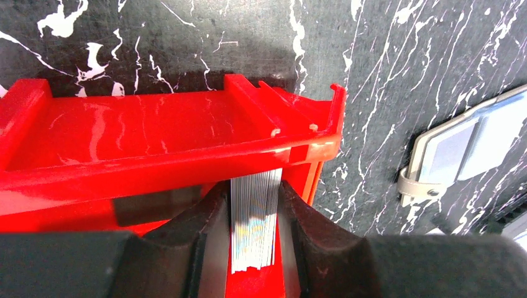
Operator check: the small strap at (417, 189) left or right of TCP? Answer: Right.
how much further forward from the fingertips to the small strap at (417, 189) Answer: 0.057 m.
